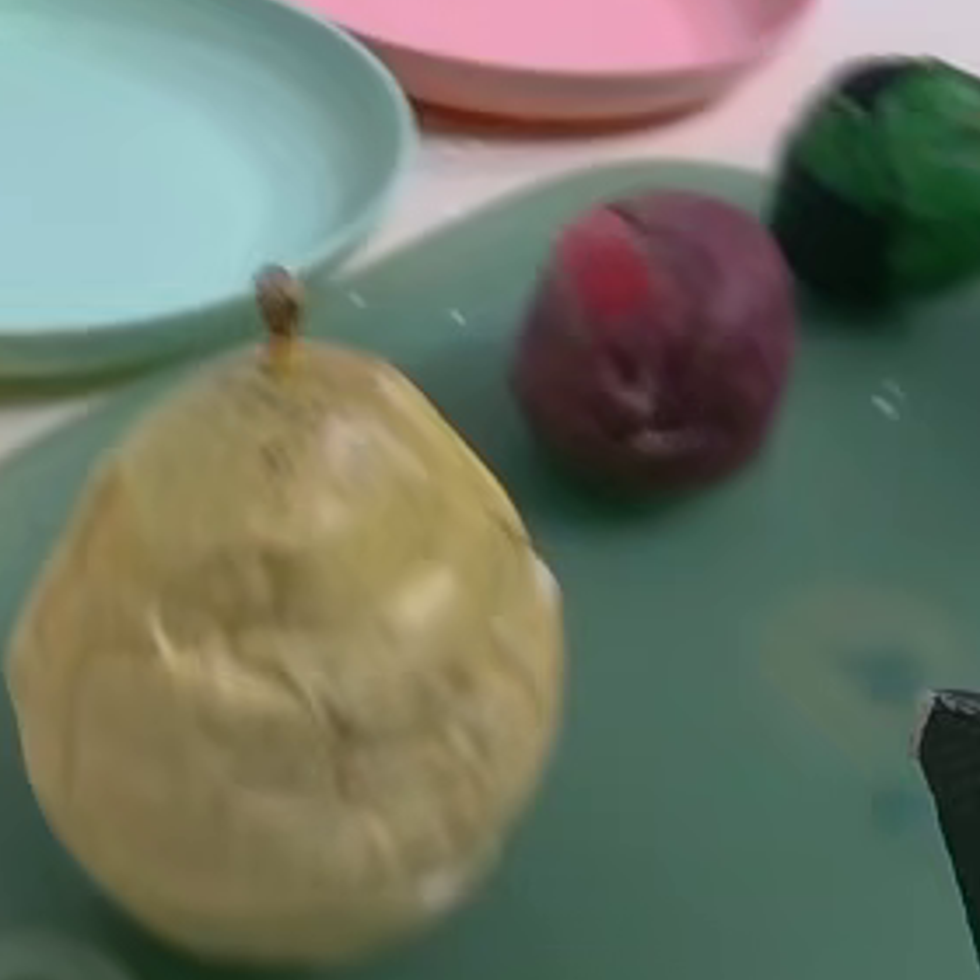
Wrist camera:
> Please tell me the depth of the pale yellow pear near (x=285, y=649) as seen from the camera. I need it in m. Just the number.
0.156
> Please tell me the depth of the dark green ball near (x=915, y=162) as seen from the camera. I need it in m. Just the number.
0.294
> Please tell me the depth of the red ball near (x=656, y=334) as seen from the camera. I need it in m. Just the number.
0.245
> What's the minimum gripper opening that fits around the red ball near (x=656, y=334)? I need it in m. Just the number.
0.048
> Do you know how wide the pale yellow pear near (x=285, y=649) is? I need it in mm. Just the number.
69
